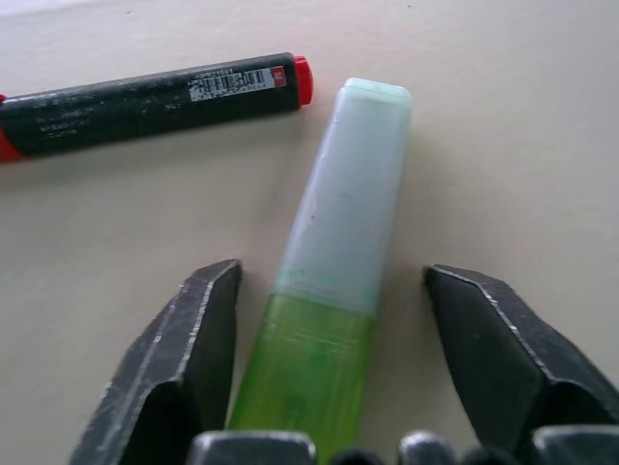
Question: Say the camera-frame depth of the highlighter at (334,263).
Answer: 9.3 centimetres

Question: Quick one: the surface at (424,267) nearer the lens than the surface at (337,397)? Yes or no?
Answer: no

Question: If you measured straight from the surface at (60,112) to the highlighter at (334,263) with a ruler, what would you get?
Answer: 9.5 centimetres

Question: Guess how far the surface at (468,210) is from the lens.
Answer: 11.4 centimetres

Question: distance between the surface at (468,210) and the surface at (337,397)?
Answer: 6.8 centimetres

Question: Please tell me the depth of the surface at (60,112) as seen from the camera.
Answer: 11.5 centimetres

